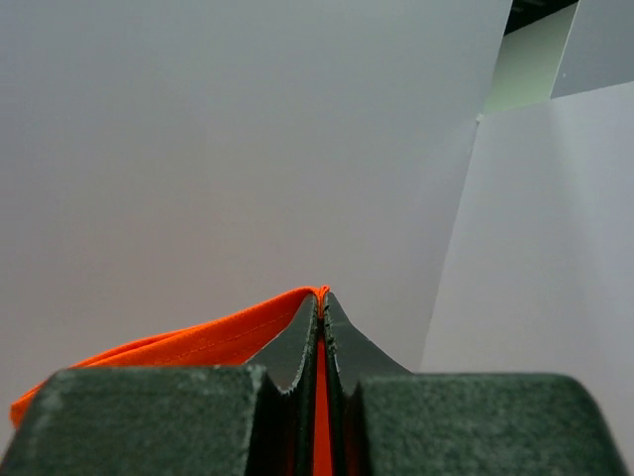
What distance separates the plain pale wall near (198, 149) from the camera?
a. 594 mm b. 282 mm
a

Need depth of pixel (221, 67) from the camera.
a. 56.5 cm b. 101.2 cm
a

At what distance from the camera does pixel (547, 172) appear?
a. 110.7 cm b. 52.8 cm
b

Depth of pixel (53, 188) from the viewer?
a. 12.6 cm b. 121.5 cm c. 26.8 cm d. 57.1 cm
d

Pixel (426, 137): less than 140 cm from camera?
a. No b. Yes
b

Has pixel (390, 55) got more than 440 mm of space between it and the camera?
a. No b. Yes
b

